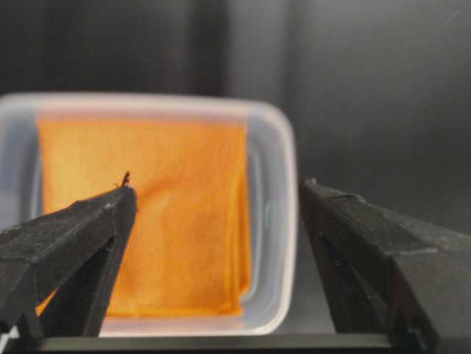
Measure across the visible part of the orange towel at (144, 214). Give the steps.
True span: about 15.0 cm
Edge pixels: (143, 113), (146, 315)
Span in pixels = sqrt((146 - 143)^2 + (315 - 113)^2) = 202 px
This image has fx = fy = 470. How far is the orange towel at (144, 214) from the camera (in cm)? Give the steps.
Depth = focal length * true span / span in pixels = 470 * 15.0 / 202 = 34.9 cm
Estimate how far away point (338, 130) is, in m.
0.378
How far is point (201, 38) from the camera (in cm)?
38.0
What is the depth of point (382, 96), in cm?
38.3
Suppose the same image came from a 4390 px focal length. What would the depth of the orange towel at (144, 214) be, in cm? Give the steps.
Depth = focal length * true span / span in pixels = 4390 * 15.0 / 202 = 326.0 cm
